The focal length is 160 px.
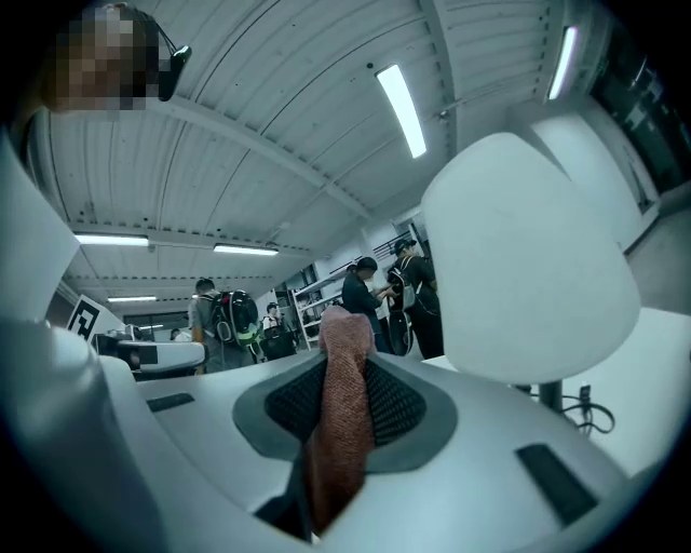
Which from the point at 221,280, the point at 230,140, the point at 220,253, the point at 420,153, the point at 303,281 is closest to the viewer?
the point at 230,140

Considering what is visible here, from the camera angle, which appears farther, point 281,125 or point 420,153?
point 420,153

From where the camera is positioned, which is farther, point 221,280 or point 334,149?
point 221,280

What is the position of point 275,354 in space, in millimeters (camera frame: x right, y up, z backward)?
(-1053, -1236, -2176)

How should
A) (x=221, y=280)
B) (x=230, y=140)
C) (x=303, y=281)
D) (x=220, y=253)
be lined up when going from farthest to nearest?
(x=303, y=281) → (x=221, y=280) → (x=220, y=253) → (x=230, y=140)

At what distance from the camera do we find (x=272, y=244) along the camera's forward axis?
136.09 inches

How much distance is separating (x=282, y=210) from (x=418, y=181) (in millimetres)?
2704

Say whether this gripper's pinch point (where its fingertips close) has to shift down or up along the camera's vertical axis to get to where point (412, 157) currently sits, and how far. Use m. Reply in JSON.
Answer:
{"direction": "up", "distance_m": 1.496}

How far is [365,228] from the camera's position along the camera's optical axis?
366.3cm

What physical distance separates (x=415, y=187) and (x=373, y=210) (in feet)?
3.349

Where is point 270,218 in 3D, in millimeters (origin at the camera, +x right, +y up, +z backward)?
(-1343, 949, -2661)

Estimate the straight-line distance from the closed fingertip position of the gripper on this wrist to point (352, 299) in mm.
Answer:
1490

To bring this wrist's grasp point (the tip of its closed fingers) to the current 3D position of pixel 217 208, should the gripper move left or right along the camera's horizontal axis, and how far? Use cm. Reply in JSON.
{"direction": "left", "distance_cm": 188.5}

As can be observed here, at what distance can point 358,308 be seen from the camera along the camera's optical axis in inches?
62.29

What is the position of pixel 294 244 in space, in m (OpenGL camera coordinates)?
(-1.265, 0.671, -3.826)

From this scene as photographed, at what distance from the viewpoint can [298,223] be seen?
10.119 feet

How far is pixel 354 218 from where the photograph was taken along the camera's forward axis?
366.1cm

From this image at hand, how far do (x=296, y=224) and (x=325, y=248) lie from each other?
1.229 metres

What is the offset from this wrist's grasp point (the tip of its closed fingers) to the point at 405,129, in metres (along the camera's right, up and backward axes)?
(0.613, 1.522, -1.191)

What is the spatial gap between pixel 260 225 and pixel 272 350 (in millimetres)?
2144

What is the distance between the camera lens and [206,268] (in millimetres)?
3147

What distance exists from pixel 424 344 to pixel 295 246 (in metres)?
3.502

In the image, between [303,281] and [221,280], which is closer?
[221,280]

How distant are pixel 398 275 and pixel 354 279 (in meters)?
0.449

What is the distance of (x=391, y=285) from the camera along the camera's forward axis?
66.26 inches

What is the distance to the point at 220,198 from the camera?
1810 mm

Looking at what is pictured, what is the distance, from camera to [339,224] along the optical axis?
366.7 cm
